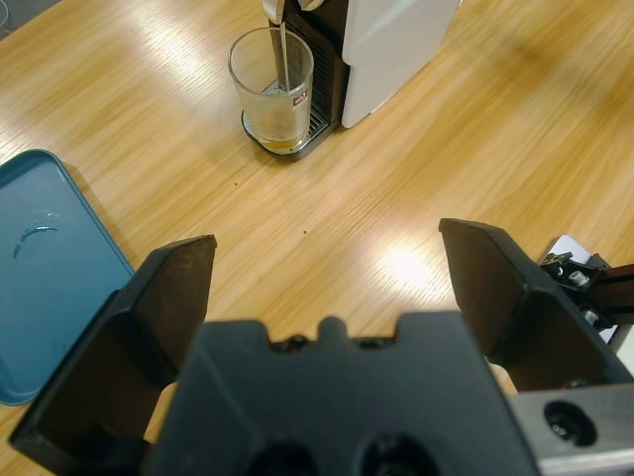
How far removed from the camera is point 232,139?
349 mm

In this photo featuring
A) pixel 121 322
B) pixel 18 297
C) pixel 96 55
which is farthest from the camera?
pixel 96 55

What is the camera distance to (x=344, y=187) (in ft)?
1.135

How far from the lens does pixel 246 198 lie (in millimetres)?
334

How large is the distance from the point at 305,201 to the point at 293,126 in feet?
0.269

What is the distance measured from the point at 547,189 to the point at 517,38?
23.8 cm

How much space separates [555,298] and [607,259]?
401 millimetres

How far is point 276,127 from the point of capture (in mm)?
285

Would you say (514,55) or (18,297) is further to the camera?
(514,55)

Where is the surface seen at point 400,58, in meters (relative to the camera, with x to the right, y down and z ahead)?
(0.083, -0.215, 0.317)

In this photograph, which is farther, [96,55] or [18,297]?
[96,55]

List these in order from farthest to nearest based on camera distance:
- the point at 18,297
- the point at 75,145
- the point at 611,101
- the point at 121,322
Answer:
the point at 611,101, the point at 75,145, the point at 18,297, the point at 121,322

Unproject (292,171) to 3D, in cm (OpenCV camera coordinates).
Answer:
(-3.7, -10.1, 34.6)

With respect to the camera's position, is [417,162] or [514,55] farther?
[514,55]

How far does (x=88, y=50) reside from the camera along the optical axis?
362mm

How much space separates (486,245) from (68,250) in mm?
386

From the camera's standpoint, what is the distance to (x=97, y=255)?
0.309 meters

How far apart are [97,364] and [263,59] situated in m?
0.307

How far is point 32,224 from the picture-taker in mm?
310

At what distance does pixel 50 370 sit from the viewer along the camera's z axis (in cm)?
28.2

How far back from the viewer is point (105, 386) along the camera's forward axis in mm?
67

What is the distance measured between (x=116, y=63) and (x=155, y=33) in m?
0.065

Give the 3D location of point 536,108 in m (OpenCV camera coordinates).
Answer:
(0.285, -0.199, 0.391)
